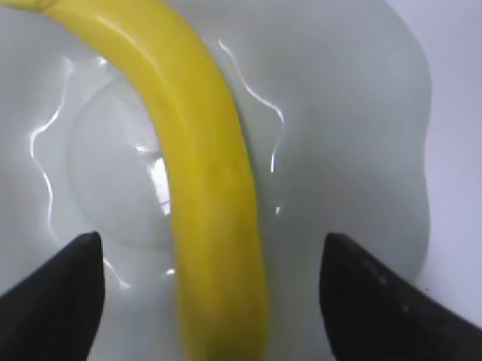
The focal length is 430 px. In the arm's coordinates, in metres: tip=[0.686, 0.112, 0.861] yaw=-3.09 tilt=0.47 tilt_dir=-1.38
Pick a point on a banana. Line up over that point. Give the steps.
Banana: pixel (201, 165)
Spot straight below the gripper: (215, 245)
Error right in the image ≈ -0.005 m
Error up in the image ≈ 0.029 m
Image right, in the arm's axes = (cos(yaw), sin(yaw)) = (cos(-3.09), sin(-3.09)) = (-0.999, -0.052)
Image up, in the arm's axes = (-sin(yaw), cos(yaw)) = (0.052, -0.999)
Move = error right × image right + error up × image up = -0.005 × (-0.999, -0.052) + 0.029 × (0.052, -0.999) = (0.007, -0.029) m
New position = tip + move = (0.686, 0.112) + (0.007, -0.029) = (0.693, 0.083) m
Distance to move = √(0.007² + (-0.029)²) = 0.030 m
Lined up before moving (within 0.02 m)? 0.030 ≥ 0.02, so no
